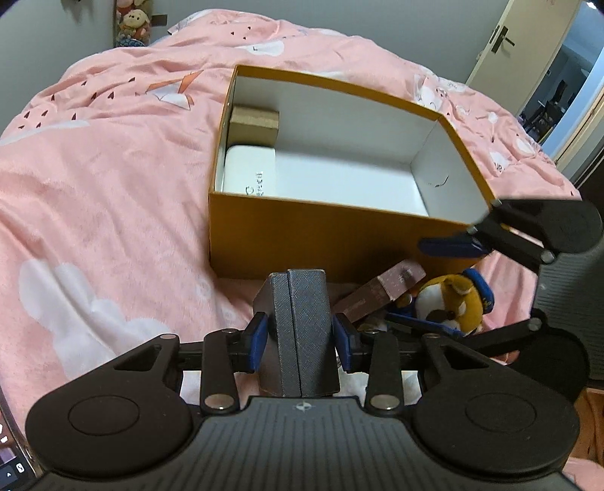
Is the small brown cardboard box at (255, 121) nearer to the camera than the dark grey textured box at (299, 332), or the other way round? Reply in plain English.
The dark grey textured box is closest.
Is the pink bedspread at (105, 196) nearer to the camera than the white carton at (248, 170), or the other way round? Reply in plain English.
The pink bedspread is closest.
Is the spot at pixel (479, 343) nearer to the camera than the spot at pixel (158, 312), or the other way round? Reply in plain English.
The spot at pixel (479, 343) is closest.
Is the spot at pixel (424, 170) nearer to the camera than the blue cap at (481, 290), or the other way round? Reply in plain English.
The blue cap at (481, 290) is closest.
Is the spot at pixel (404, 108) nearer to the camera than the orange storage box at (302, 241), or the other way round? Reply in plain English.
The orange storage box at (302, 241) is closest.
